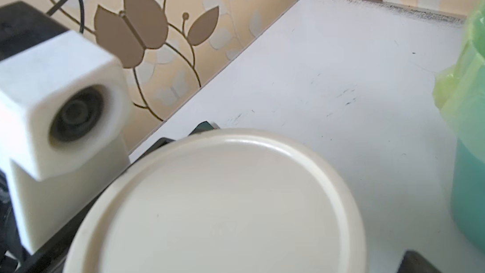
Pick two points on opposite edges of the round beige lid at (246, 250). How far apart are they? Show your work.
True span ≈ 7.8 cm
Opposite edges: (70, 250), (365, 250)
Apparent span = 365 - 70 = 295 px
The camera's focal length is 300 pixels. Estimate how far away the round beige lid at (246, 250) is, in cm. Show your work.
Depth = focal length × true span / apparent span = 300 × 7.8 / 295 = 7.9 cm
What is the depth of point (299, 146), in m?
0.099
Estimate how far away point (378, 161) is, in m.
0.446
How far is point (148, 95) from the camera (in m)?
0.703
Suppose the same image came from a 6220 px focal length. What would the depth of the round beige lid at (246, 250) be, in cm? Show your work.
Depth = focal length × true span / apparent span = 6220 × 7.8 / 295 = 164.5 cm
